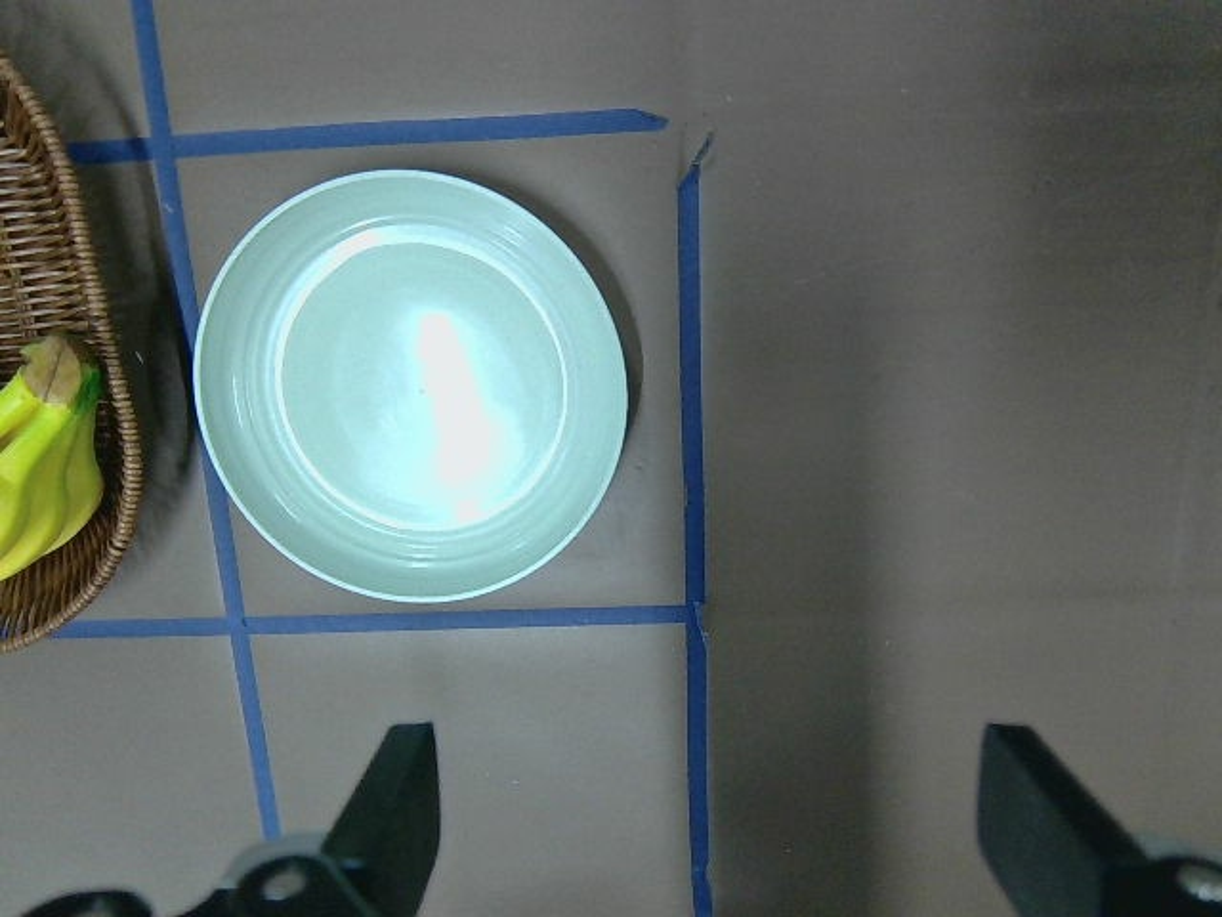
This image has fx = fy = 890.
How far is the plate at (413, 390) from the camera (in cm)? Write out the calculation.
True span: about 19.8 cm
Edge pixels: (409, 170), (409, 600)
Apparent span = 600 - 170 = 430 px
Depth = focal length * true span / apparent span = 890 * 19.8 / 430 = 41.0 cm
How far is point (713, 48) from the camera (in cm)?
38.5
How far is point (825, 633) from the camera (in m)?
0.454
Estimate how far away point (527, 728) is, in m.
0.474
